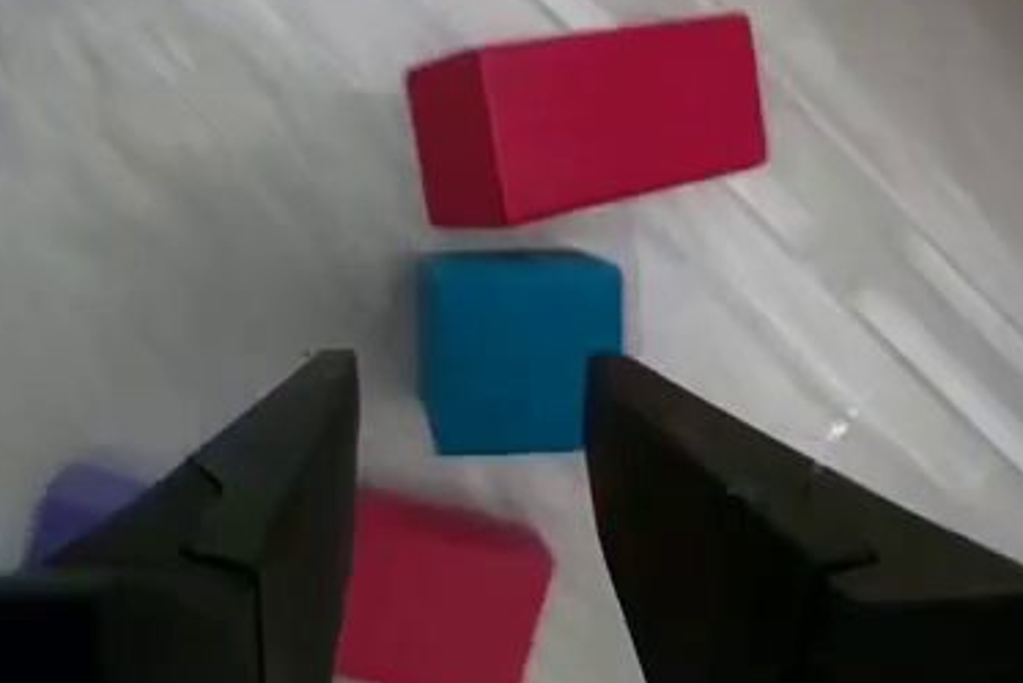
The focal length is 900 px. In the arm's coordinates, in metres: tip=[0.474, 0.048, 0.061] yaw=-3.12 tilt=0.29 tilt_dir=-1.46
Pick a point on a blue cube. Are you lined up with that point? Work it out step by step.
Blue cube: pixel (519, 352)
Going straight down, the gripper lands at: (468, 338)
Error right in the image ~ 0.008 m
Error up in the image ~ -0.002 m
Image right, in the arm's axes = (cos(yaw), sin(yaw)) = (cos(-3.12), sin(-3.12)) = (-1.000, -0.022)
Image up, in the arm's axes = (-sin(yaw), cos(yaw)) = (0.022, -1.000)
Move = error right * image right + error up * image up = 0.008 * (-1.000, -0.022) + (-0.002) * (0.022, -1.000) = (-0.008, 0.002) m
Goal = tip + move = (0.474, 0.048) + (-0.008, 0.002) = (0.466, 0.050) m
Distance to move = sqrt((-0.008)**2 + 0.002**2) = 0.008 m
Lined up (within 0.02 m)? 0.008 < 0.02, so yes
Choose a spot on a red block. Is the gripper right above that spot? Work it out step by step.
Red block: pixel (585, 113)
Going straight down, the gripper lands at: (468, 338)
Error right in the image ~ 0.020 m
Error up in the image ~ 0.036 m
Image right, in the arm's axes = (cos(yaw), sin(yaw)) = (cos(-3.12), sin(-3.12)) = (-1.000, -0.022)
Image up, in the arm's axes = (-sin(yaw), cos(yaw)) = (0.022, -1.000)
Move = error right * image right + error up * image up = 0.020 * (-1.000, -0.022) + 0.036 * (0.022, -1.000) = (-0.019, -0.036) m
Goal = tip + move = (0.474, 0.048) + (-0.019, -0.036) = (0.455, 0.012) m
Distance to move = sqrt((-0.019)**2 + (-0.036)**2) = 0.041 m
Lined up (within 0.02 m)? 0.041 >= 0.02, so no
